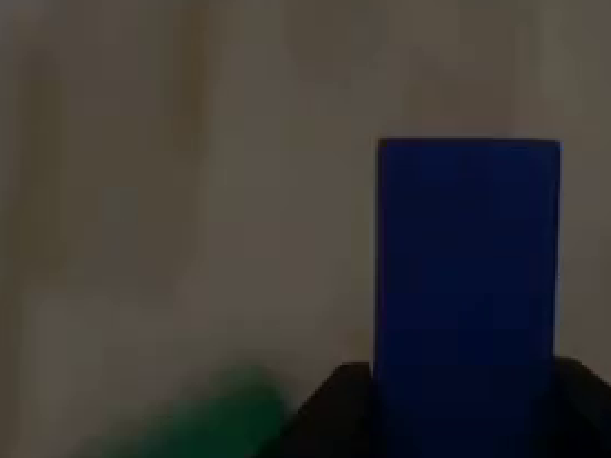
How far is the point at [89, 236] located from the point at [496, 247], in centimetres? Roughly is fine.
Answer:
~15 cm
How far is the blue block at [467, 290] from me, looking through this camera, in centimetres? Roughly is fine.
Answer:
~9 cm
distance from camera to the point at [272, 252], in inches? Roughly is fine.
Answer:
~8 in
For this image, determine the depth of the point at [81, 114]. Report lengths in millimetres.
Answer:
~220 mm
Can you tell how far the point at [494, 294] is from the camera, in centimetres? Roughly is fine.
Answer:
~9 cm
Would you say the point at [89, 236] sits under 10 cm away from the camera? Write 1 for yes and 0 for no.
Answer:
0
